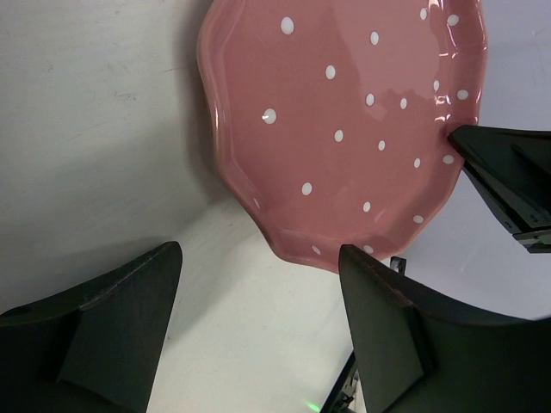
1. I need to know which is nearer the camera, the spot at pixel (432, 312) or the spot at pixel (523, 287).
The spot at pixel (432, 312).
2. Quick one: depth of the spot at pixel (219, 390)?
20.6 cm.
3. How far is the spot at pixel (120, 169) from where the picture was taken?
11.8 cm.
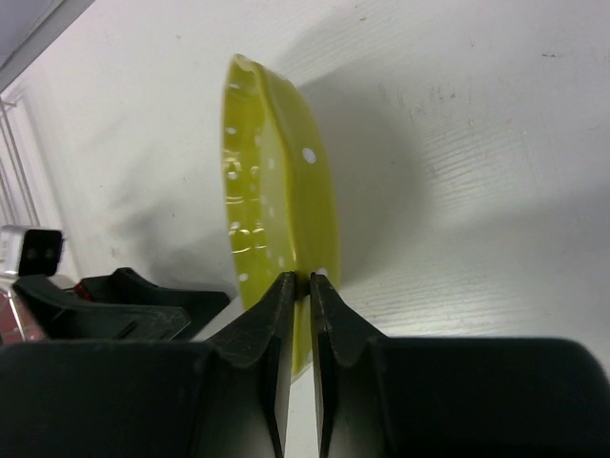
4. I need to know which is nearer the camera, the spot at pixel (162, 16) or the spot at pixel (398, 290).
The spot at pixel (398, 290).
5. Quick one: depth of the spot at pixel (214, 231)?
35.0 cm.
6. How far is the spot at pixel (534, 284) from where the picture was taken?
23.1 cm.
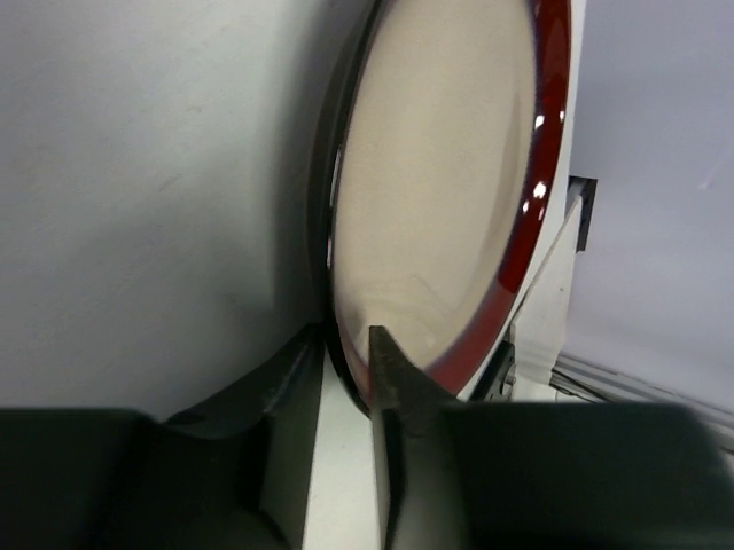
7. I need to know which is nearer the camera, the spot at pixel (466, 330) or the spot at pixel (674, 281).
The spot at pixel (466, 330).
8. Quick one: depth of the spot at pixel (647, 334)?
53.3 cm.
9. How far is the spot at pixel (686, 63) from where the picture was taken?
34.6 cm.
